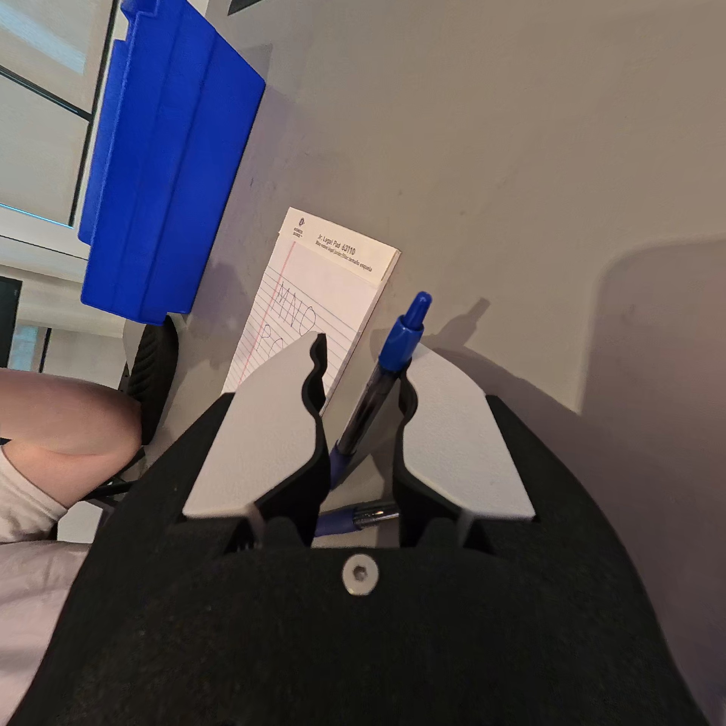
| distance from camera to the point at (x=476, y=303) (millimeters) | 134 |
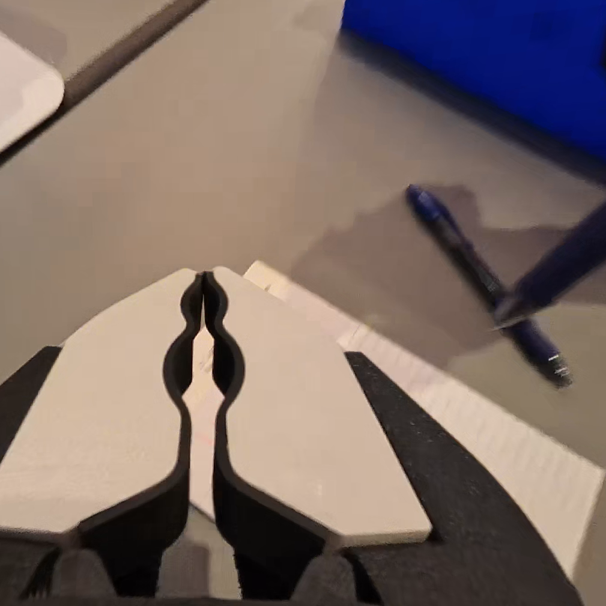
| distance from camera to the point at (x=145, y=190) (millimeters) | 292 |
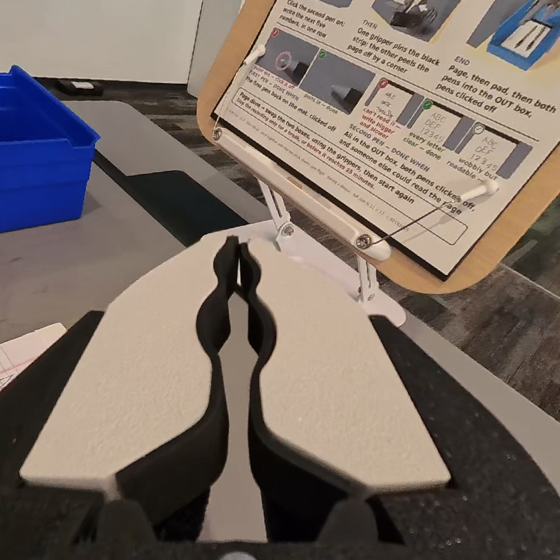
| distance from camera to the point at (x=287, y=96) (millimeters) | 404 |
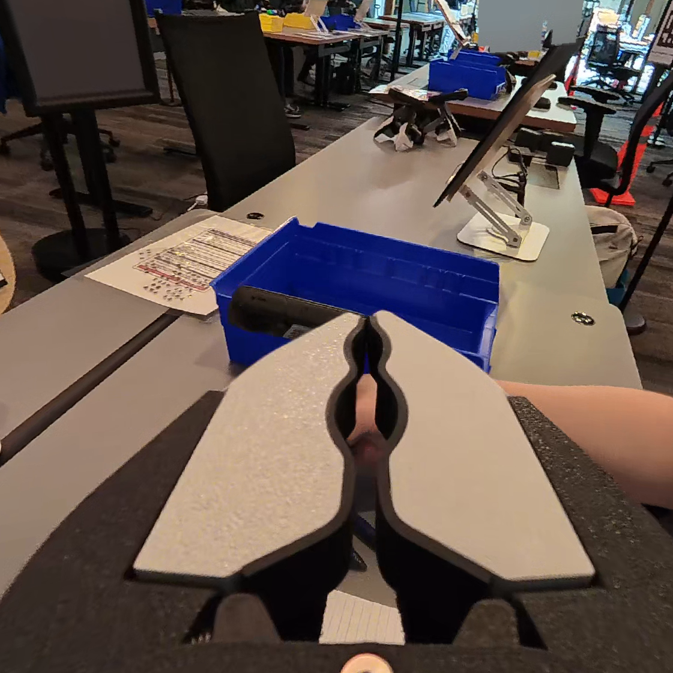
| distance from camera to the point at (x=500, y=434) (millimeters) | 85 |
